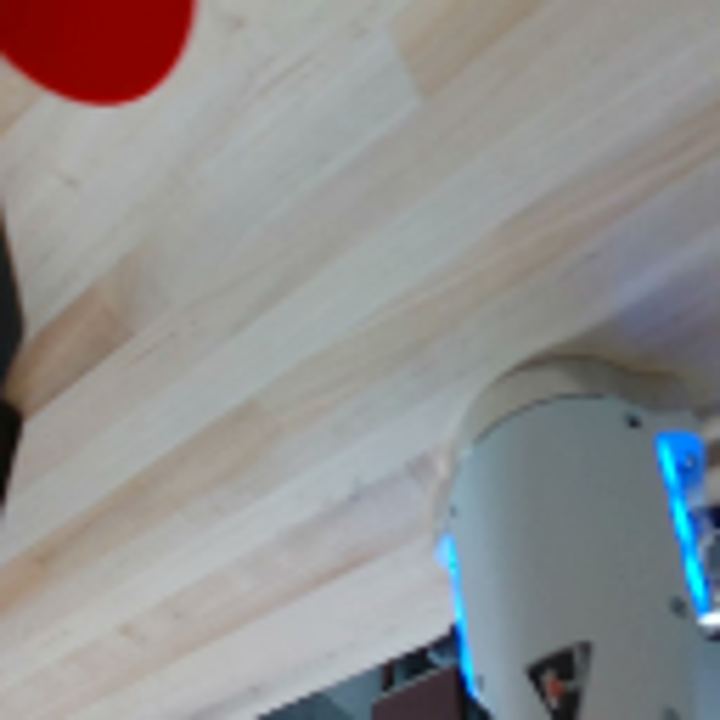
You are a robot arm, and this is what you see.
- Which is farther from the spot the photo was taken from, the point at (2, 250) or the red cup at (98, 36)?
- The point at (2, 250).
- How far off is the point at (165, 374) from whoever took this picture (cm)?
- Approx. 42.0 centimetres.
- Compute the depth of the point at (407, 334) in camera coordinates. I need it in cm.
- Approx. 40.2 centimetres.
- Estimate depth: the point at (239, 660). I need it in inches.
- Approx. 26.6 inches.
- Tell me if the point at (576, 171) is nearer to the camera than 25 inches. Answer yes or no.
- Yes.
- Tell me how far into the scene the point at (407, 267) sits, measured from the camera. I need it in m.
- Approx. 0.372 metres.
